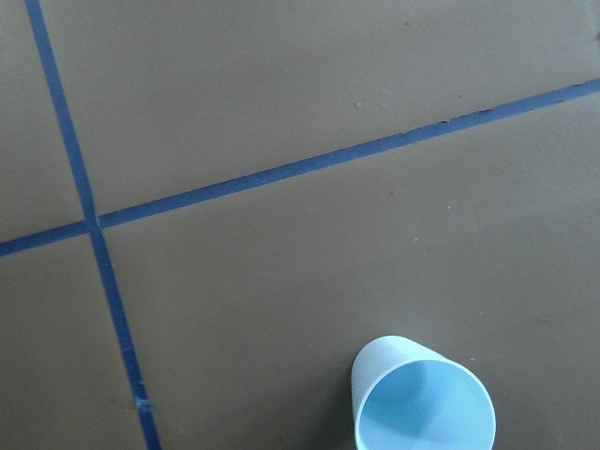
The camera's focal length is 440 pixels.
Operator: Depth to the surface at (389, 142), please. Round it.
Robot: 32 cm
Operator: What depth would a depth sensor at the camera report for the surface at (504, 136)? Round it.
Robot: 32 cm
Operator: Compute the depth of the surface at (11, 88) in camera coordinates. Round it.
Robot: 31 cm
Operator: Tell me the distance from the camera to the surface at (409, 283). Round it.
Robot: 32 cm
Operator: Along the viewing direction, how far away is the surface at (189, 289)? Round it.
Robot: 31 cm
